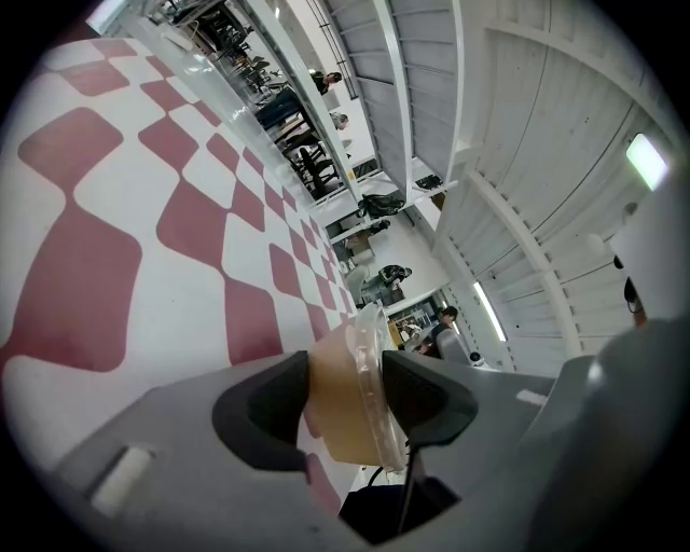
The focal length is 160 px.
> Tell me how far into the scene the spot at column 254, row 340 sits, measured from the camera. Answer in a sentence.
The depth is 0.13 m.
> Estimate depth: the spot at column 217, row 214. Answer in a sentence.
It's about 0.15 m away.
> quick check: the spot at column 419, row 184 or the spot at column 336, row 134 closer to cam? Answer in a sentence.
The spot at column 336, row 134 is closer to the camera.
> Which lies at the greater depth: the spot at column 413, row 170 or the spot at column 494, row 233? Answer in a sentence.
The spot at column 494, row 233 sits farther back.
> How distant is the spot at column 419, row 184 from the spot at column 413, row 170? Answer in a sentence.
It comes to 4.05 m.
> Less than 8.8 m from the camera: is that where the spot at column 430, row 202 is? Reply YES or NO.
YES
